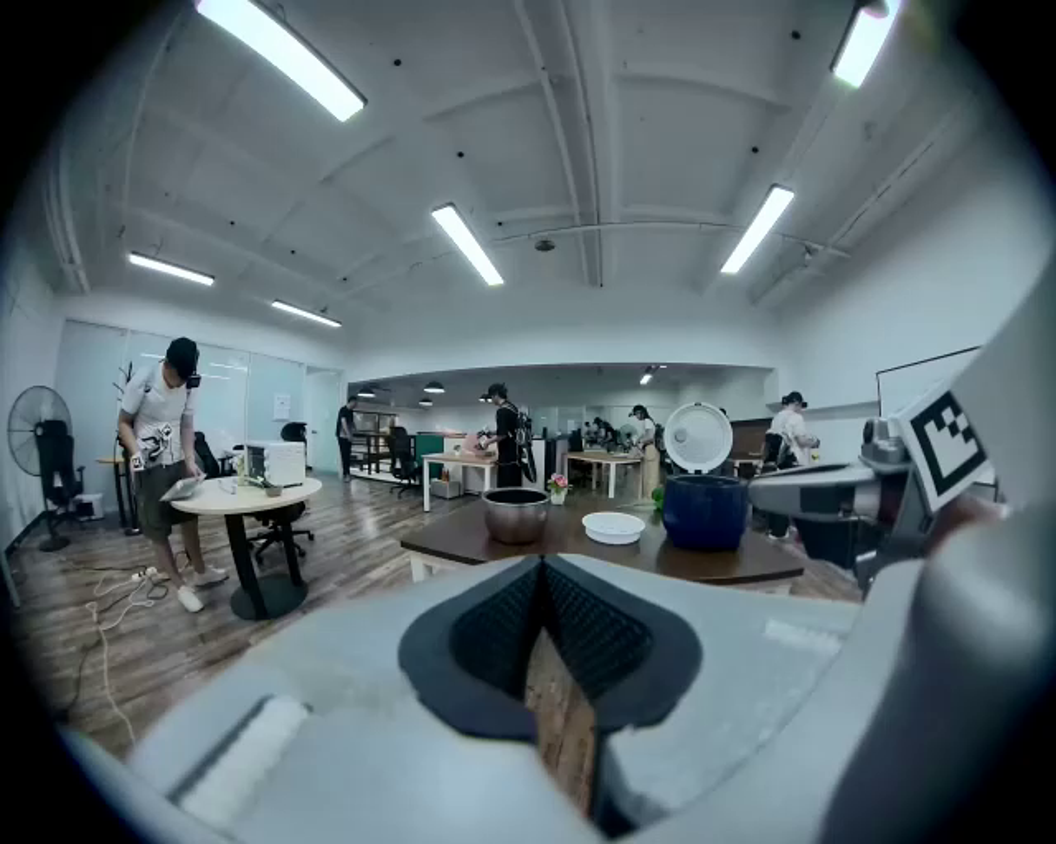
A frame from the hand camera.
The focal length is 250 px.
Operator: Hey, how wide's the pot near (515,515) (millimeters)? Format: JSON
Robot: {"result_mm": 187}
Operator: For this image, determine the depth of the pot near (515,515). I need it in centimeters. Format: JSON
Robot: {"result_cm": 70.3}
